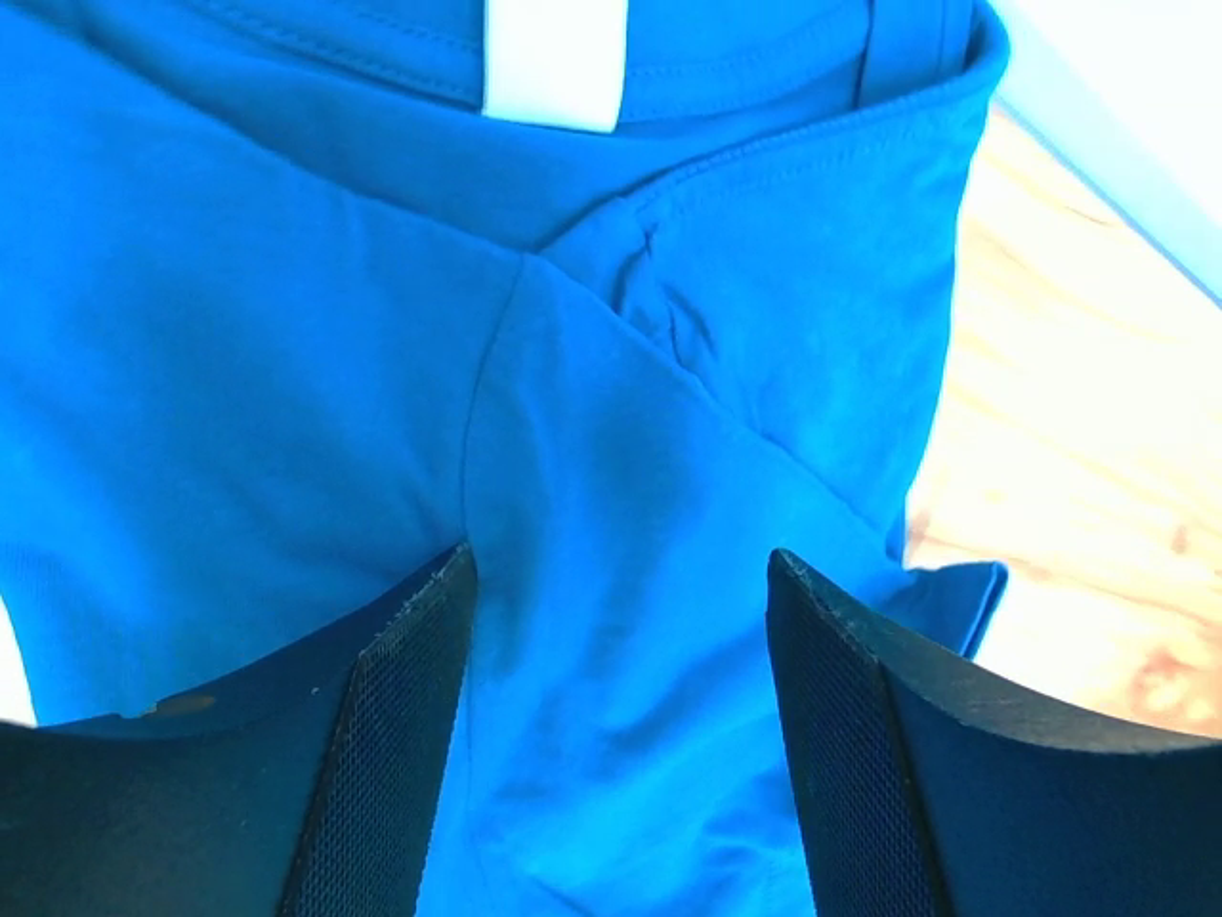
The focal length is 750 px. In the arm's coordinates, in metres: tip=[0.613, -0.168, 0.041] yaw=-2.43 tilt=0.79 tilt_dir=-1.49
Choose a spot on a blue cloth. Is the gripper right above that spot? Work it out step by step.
Blue cloth: pixel (340, 323)
Where the gripper would land: (586, 545)
Offset right in the image ≈ -0.046 m
Offset up in the image ≈ 0.048 m
Image right, in the arm's axes = (cos(yaw), sin(yaw)) = (cos(-2.43), sin(-2.43)) = (-0.757, -0.653)
Image up, in the arm's axes = (-sin(yaw), cos(yaw)) = (0.653, -0.757)
Move = offset right × image right + offset up × image up = -0.046 × (-0.757, -0.653) + 0.048 × (0.653, -0.757) = (0.066, -0.006) m
Goal = tip + move = (0.613, -0.168) + (0.066, -0.006) = (0.679, -0.174) m
Length of the move = √(0.066² + (-0.006)²) = 0.066 m
Lined up (within 0.02 m)? 0.066 ≥ 0.02, so no
